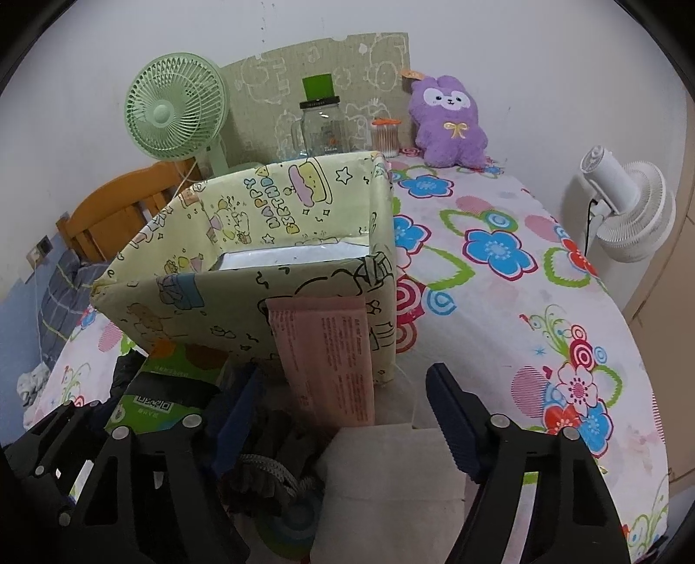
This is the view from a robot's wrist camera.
Tell me by how much pixel (490, 194) is farther from the camera than pixel (276, 196). Answer in m. Tell me briefly. -> Roughly 0.103 metres.
Is the camera more than 0.07 metres away from pixel (186, 308)? -> yes
what is distance of pixel (313, 500) to the camera
Answer in m. Tell me briefly. -> Somewhere near 0.117 metres.
Of pixel (429, 122) and pixel (169, 367), which lies nearer to the camera? Tell me briefly. -> Going with pixel (169, 367).
Let me know the depth of pixel (190, 440). Answer in m. Tell me briefly. -> Approximately 0.062 metres.
In the actual world, pixel (169, 367) is how far from pixel (190, 440), in m? Tell me briefly. -> roughly 0.077 metres
